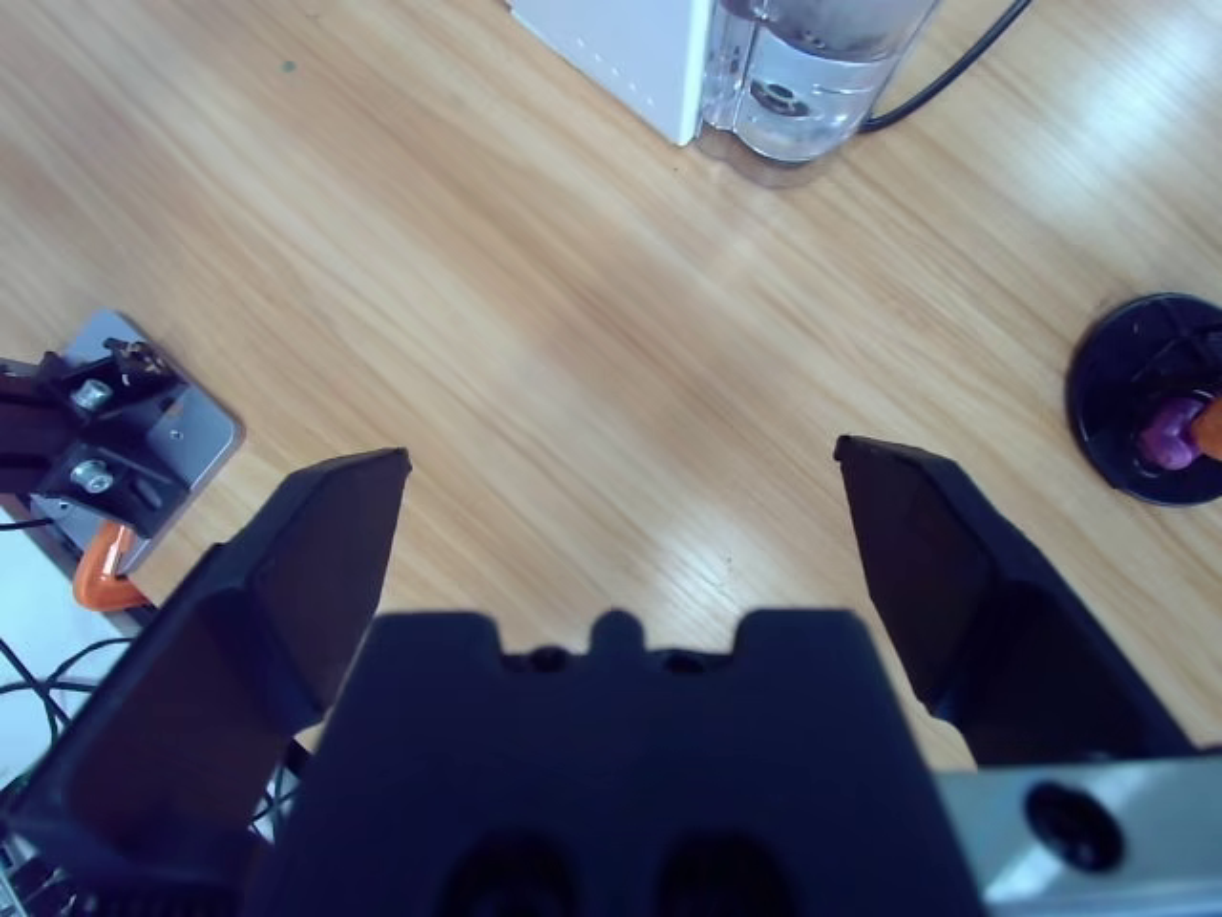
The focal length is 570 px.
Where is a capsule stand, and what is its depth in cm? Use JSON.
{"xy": [1148, 404], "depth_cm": 27.1}
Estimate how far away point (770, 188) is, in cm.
30.3
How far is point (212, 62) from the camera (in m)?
0.318
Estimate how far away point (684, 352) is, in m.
0.304
